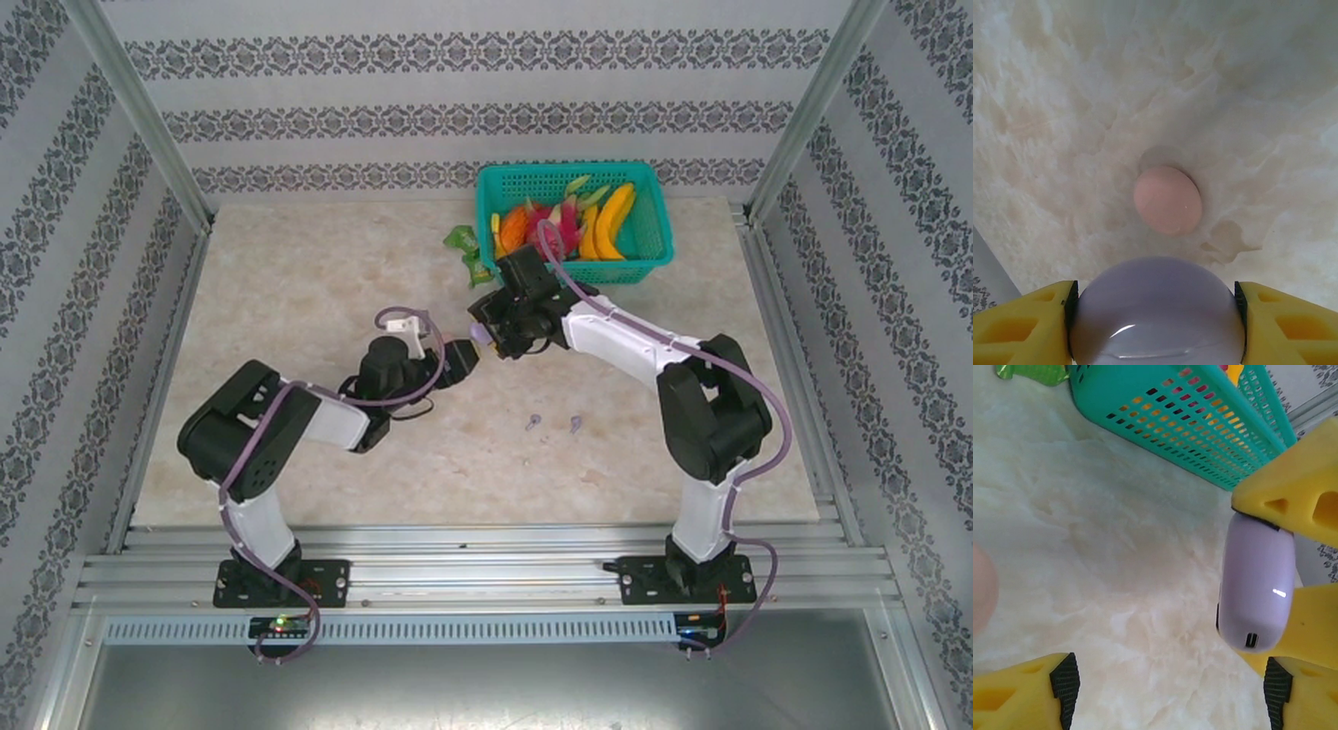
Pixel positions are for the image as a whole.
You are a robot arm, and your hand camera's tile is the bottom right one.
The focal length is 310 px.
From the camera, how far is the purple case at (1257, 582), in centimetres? 8.5
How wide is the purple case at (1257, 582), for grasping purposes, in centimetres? 2.0
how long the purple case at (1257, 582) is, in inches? 1.5
